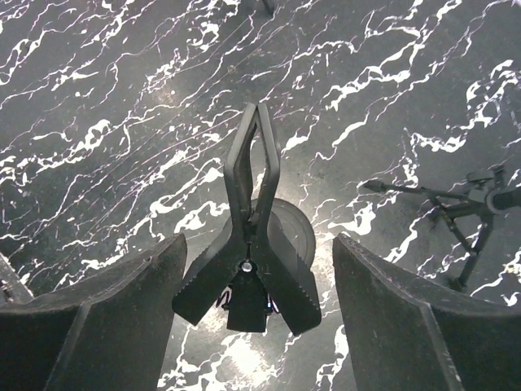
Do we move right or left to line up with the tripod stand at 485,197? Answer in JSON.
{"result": "right"}

